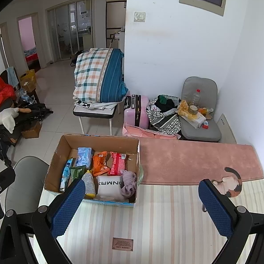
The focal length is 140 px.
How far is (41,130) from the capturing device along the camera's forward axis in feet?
5.121

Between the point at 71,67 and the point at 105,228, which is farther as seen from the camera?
the point at 71,67

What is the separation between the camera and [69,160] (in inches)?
20.70

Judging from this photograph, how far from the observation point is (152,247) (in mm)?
339

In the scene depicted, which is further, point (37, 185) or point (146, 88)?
point (146, 88)

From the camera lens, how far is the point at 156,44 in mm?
912

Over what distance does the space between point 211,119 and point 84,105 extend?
3.995 ft

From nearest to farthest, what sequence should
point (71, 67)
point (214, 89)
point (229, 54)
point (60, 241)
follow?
point (60, 241), point (229, 54), point (214, 89), point (71, 67)

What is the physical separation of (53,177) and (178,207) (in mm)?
485

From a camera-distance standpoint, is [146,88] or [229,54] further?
[146,88]

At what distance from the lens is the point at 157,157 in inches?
22.83

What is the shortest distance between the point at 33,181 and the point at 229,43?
154.0cm

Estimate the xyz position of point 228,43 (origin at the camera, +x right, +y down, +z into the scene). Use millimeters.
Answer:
(747, -733, 715)

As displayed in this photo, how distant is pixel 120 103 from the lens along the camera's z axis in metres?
1.358

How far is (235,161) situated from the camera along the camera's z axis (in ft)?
1.832

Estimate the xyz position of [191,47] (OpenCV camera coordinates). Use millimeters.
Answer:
(455, -678, 865)

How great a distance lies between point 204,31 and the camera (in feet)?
2.356

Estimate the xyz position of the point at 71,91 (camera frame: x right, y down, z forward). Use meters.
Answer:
(-1.050, -0.713, 2.140)

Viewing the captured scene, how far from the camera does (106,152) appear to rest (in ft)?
1.780

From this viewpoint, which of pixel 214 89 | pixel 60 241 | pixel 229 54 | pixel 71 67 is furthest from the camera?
pixel 71 67

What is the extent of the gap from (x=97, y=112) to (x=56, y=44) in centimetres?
367.2

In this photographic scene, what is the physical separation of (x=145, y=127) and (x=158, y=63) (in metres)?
0.577

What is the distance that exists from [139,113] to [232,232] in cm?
109.3
